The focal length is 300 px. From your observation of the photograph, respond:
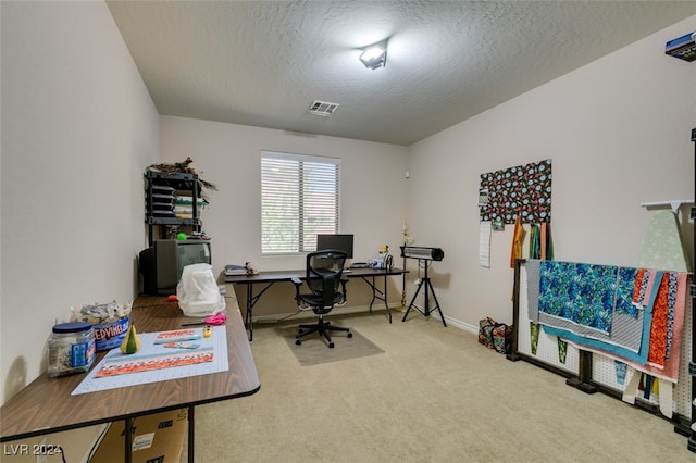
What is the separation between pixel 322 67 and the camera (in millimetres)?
2631

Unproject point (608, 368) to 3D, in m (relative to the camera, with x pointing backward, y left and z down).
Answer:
(-2.35, -2.01, 1.06)

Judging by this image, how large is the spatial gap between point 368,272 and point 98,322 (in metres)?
3.17

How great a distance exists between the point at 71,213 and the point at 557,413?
3103 mm

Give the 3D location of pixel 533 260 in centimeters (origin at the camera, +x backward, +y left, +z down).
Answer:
(-288, -175, 27)

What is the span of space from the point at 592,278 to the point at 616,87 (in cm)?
152

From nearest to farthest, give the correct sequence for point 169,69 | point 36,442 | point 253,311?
1. point 36,442
2. point 169,69
3. point 253,311

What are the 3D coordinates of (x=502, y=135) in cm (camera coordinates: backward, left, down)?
(-339, -172, -107)

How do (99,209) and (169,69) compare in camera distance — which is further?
(169,69)

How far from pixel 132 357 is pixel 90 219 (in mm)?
844

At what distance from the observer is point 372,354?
3100 mm

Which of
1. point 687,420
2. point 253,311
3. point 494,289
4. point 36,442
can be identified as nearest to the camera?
point 36,442

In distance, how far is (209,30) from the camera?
7.06 ft

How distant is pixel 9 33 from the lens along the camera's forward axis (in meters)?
0.98

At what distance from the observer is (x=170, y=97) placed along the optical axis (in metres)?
3.21

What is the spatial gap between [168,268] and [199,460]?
138 centimetres

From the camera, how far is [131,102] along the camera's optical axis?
2383 millimetres

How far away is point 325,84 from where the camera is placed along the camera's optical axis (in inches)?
115

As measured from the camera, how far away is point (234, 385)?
100cm

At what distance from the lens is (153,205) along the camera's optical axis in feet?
9.23

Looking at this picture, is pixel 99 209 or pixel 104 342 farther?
pixel 99 209

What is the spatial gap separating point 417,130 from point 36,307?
13.8ft

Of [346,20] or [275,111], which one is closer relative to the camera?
[346,20]
